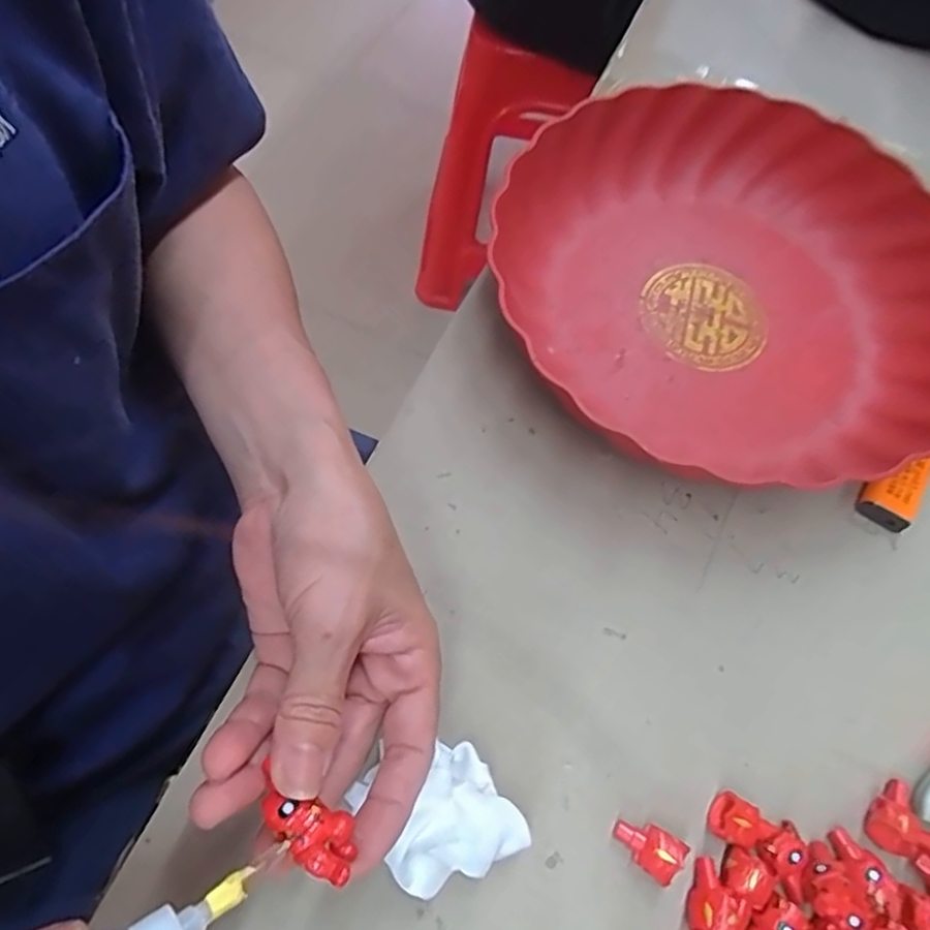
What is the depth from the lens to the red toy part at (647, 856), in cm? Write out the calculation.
Edges: (616, 821), (681, 870)
True span across the view ≈ 3.0 cm
Apparent span = √((681 - 616)² + (870 - 821)²) = 81 px
Focal length ≈ 660 px
Distance = focal length × true span / apparent span = 660 × 3.0 / 81 = 24.4 cm
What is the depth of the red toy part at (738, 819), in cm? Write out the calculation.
Edges: (711, 801), (771, 838)
True span across the view ≈ 2.7 cm
Apparent span = √((771 - 711)² + (838 - 801)²) = 70 px
Distance = focal length × true span / apparent span = 660 × 2.7 / 70 = 25.5 cm
